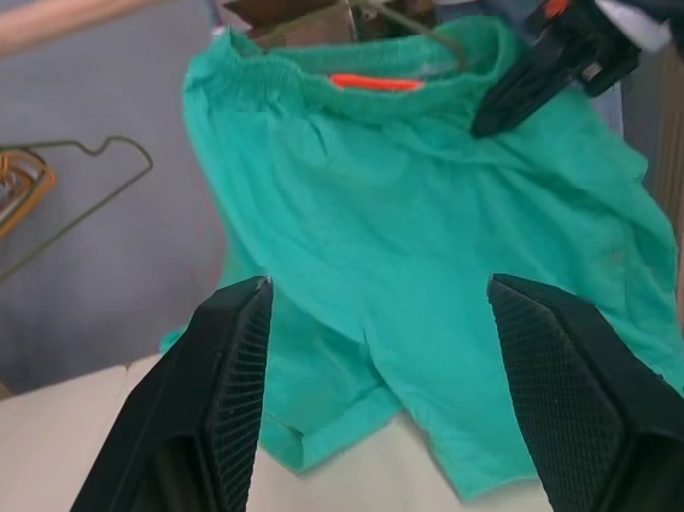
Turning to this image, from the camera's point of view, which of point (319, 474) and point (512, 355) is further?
point (319, 474)

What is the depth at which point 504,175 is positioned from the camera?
1.011 ft

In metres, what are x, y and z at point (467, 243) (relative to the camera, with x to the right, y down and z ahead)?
(0.088, -0.008, 0.334)

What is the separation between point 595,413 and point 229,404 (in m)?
0.05

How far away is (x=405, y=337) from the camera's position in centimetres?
32.8

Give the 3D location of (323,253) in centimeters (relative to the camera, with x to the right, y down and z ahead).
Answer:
(-1.2, -0.2, 33.4)

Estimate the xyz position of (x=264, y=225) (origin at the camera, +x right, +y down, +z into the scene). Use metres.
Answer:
(-0.052, -0.021, 0.324)

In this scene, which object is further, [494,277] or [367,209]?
[367,209]

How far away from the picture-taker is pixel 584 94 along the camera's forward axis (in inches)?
10.71

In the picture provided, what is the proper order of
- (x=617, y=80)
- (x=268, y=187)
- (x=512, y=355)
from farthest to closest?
(x=268, y=187), (x=617, y=80), (x=512, y=355)

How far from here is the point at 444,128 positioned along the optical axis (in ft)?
1.01

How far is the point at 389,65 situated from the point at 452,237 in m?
0.12

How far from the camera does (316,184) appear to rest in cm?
32.5

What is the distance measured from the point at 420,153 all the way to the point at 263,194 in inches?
4.31

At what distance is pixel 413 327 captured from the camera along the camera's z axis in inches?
13.00

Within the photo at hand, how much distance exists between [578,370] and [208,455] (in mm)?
53

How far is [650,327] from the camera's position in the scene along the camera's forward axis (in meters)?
0.30

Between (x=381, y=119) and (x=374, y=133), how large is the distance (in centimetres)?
1.2

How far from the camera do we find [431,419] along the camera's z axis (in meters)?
0.30

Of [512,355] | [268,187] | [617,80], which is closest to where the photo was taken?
[512,355]

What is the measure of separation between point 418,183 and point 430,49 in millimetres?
87

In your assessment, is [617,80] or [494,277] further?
[617,80]

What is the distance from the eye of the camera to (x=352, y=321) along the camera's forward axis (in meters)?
0.33
